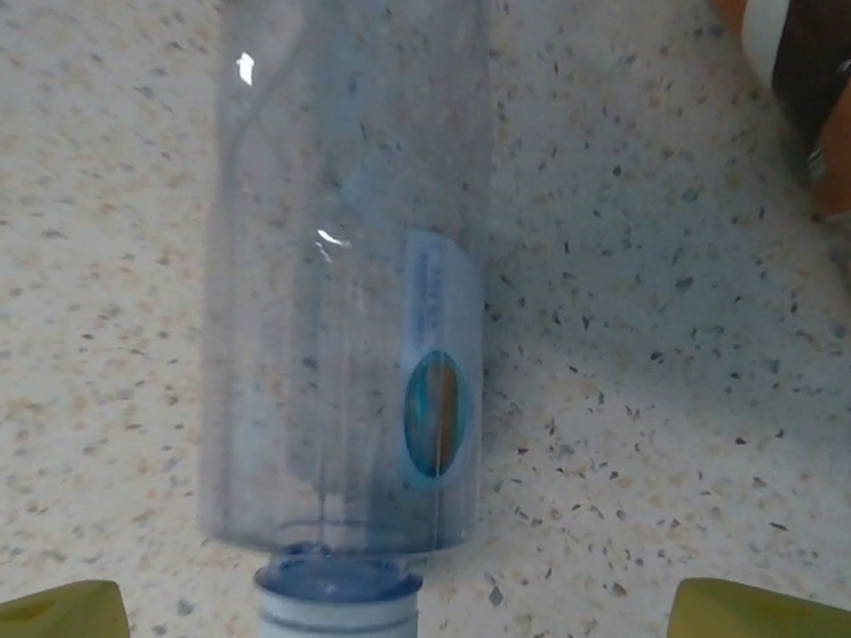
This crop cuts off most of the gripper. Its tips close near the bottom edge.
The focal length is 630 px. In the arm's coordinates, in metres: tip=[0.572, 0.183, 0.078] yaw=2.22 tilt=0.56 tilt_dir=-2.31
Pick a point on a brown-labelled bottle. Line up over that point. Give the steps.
Brown-labelled bottle: at (816, 99)
Going straight down, the gripper lands at: (409, 575)
Error right in the picture ≈ 0.081 m
Error up in the picture ≈ 0.090 m
Picture right, in the arm's axes = (cos(yaw), sin(yaw)) = (cos(2.22), sin(2.22)) = (-0.605, 0.797)
Picture up, in the arm's axes = (-sin(yaw), cos(yaw)) = (-0.797, -0.605)
Move = error right × picture right + error up × picture up = 0.081 × (-0.605, 0.797) + 0.090 × (-0.797, -0.605) = (-0.121, 0.010) m
Goal = tip + move = (0.572, 0.183) + (-0.121, 0.010) = (0.451, 0.193) m
Length of the move = √((-0.121)² + 0.010²) = 0.121 m
Lined up to begin with (within 0.02 m)? 0.121 ≥ 0.02, so no
